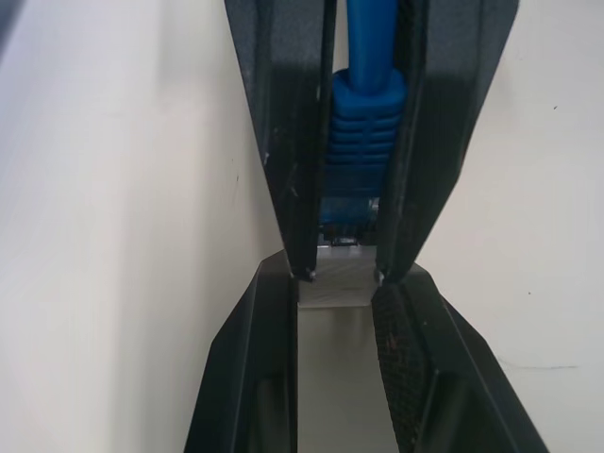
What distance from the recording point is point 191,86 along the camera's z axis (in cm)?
12.4

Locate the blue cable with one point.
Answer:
(364, 122)

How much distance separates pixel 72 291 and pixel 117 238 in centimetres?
1.9

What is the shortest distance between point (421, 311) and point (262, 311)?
29 mm

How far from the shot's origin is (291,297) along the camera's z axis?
72 millimetres

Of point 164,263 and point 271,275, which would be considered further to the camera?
point 164,263

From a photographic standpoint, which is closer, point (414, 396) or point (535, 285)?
point (414, 396)

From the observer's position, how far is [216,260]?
0.104 m

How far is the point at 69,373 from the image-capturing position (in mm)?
98

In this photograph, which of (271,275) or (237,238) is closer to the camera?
(271,275)

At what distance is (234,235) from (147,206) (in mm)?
29

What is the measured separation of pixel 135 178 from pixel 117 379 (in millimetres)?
58

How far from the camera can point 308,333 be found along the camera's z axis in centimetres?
9.2

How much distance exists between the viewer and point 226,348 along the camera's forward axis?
6.3cm

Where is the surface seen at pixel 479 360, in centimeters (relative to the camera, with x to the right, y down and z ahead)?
(3.0, 2.2, 6.2)

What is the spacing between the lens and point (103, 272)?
0.106 meters

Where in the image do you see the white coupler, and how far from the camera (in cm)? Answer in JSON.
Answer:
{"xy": [336, 289], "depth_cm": 8.4}

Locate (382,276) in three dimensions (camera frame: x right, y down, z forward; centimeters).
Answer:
(1.6, 1.0, 7.3)

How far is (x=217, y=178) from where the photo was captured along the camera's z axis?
0.369 ft
